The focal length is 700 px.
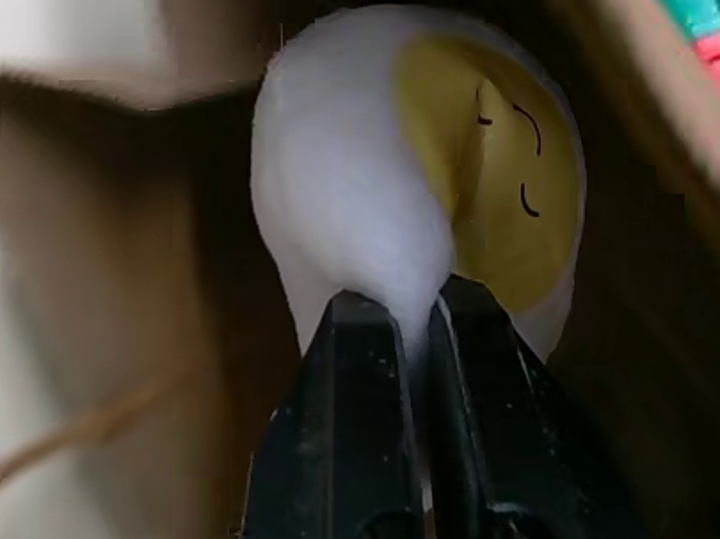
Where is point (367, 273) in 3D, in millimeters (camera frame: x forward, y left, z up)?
(84, -1, 0)

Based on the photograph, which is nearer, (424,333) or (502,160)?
(424,333)

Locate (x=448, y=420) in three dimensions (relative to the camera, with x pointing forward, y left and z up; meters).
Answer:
(0.070, -0.009, -0.015)

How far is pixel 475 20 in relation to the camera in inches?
4.91

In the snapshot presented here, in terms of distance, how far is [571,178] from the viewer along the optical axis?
0.390 ft

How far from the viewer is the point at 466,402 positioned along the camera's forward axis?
6.8 cm

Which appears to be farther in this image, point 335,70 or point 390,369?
point 335,70

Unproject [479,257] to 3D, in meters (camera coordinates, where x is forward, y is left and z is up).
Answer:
(0.110, -0.018, 0.002)

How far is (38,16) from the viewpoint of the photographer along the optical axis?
168mm

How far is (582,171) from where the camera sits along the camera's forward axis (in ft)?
0.400

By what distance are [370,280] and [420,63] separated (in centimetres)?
4.1

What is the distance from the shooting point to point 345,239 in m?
0.087

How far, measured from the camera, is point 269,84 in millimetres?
106

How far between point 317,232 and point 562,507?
44 millimetres

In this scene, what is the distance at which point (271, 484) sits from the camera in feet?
0.207

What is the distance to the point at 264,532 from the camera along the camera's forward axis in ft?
0.197

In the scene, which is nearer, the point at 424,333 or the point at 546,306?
the point at 424,333

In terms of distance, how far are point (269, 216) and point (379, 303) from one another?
0.92 inches
